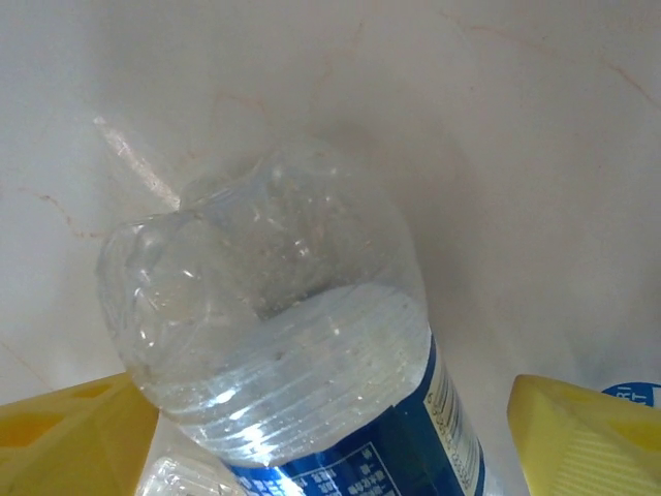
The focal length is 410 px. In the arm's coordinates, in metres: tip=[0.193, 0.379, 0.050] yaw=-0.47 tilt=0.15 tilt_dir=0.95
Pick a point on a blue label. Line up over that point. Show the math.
Blue label: pixel (403, 446)
Going straight down, the gripper lands at: (334, 393)
Offset right in the image ≈ 0.013 m
Offset up in the image ≈ 0.001 m
Image right, in the arm's axes = (cos(yaw), sin(yaw)) = (cos(-0.47), sin(-0.47)) = (0.892, -0.453)
Image up, in the arm's axes = (-sin(yaw), cos(yaw)) = (0.453, 0.892)
Move = offset right × image right + offset up × image up = 0.013 × (0.892, -0.453) + 0.001 × (0.453, 0.892) = (0.012, -0.005) m
Target = tip + move = (0.193, 0.379) + (0.012, -0.005) = (0.205, 0.374) m
Distance to move = √(0.012² + (-0.005)²) = 0.013 m
Lined up already (within 0.02 m)? 0.013 < 0.02, so yes
